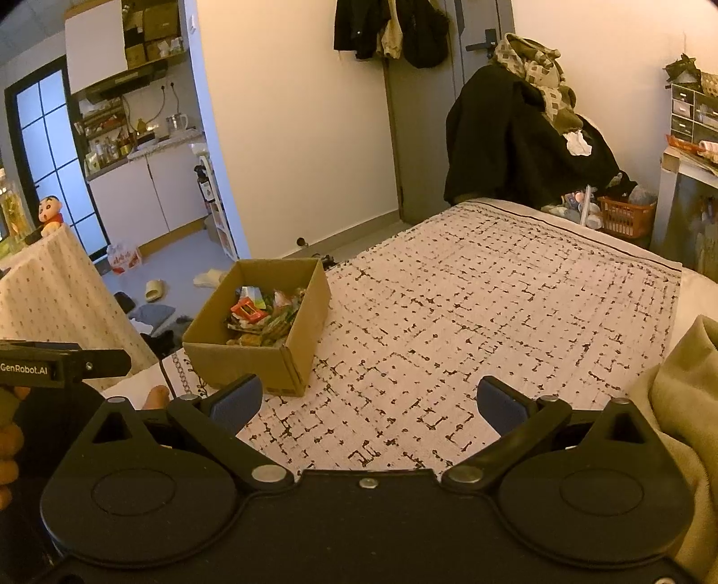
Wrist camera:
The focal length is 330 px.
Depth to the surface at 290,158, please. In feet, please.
4.5
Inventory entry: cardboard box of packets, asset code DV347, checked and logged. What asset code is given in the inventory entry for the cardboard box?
The asset code given for the cardboard box is DV347.
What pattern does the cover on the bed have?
Broken dark lines on a pale background
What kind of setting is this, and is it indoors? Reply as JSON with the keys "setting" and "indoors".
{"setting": "bedroom", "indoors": true}
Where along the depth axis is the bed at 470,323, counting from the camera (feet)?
1.5
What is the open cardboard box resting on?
On the bed
